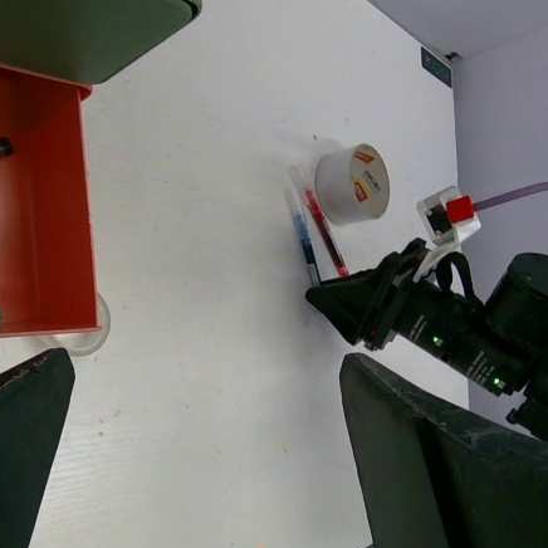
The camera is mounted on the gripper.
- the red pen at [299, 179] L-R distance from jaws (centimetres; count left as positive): -8.7
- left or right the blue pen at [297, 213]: right
